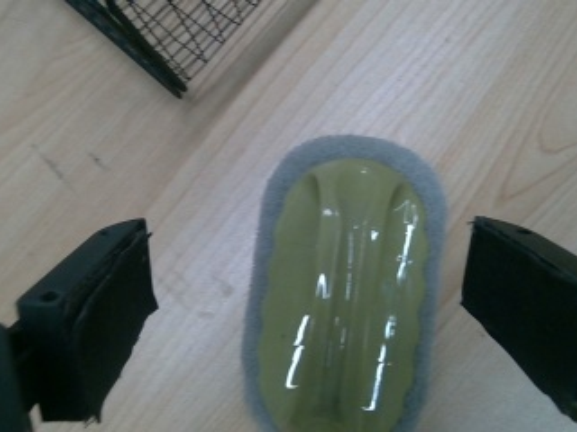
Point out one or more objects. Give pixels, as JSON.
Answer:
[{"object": "black wire basket", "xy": [154, 42]}]

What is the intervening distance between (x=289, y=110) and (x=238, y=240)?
72 millimetres

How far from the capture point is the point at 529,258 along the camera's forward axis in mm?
80

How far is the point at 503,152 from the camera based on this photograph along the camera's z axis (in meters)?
0.187

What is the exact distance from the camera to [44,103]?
0.725ft

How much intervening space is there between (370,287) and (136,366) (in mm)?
131

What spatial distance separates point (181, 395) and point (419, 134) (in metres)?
0.174

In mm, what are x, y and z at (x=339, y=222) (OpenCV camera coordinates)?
(19, 2, 146)

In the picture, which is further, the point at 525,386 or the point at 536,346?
the point at 525,386

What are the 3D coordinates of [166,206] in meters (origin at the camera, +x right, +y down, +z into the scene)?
(-0.065, -0.005, 0.205)

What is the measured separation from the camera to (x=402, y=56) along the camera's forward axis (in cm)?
19.8

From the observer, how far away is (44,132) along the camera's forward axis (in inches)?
8.62

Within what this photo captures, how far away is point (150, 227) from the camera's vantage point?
205 millimetres

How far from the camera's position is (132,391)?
7.71 inches

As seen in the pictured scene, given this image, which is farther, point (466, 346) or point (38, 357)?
point (466, 346)

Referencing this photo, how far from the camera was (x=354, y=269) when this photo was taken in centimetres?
14.4

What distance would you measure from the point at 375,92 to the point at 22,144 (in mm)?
202

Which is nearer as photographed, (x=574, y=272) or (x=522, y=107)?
(x=574, y=272)
